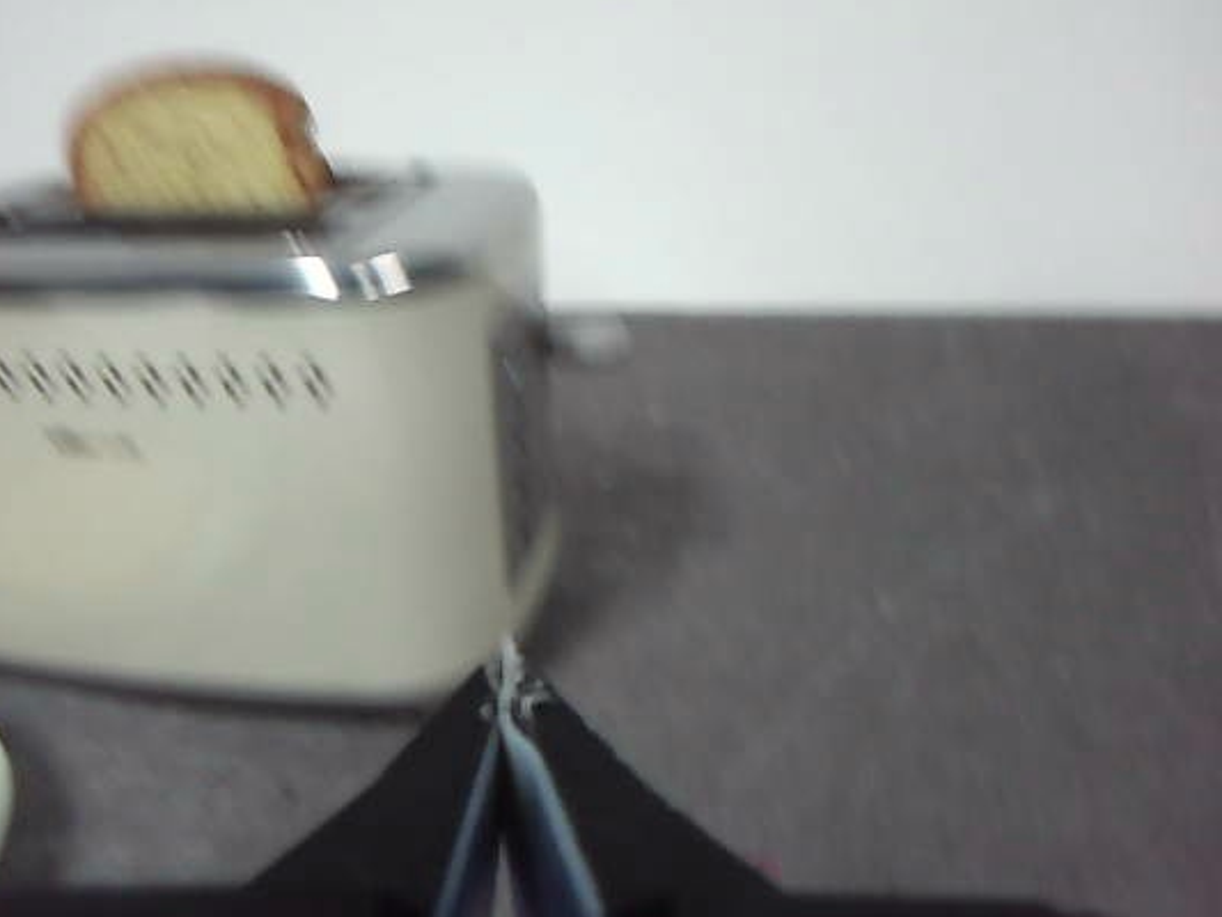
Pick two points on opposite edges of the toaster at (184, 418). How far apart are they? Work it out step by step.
Physical size: about 16.9 cm
Endpoints: (176, 222), (196, 687)
Size in the image = sqrt((196 - 176)^2 + (687 - 222)^2) = 465 px
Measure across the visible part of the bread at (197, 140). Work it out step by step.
Physical size: about 9.6 cm
Endpoints: (69, 140), (312, 140)
Size in the image = 312 - 69 = 243 px
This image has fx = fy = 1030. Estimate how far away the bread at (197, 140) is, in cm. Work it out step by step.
Distance from the camera = focal length * physical size / size in the image = 1030 * 9.6 / 243 = 40.7 cm
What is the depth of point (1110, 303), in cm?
70.7
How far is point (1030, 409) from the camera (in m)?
0.584
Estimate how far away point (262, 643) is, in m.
0.371
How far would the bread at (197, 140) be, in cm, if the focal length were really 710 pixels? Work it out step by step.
Distance from the camera = focal length * physical size / size in the image = 710 * 9.6 / 243 = 28.0 cm
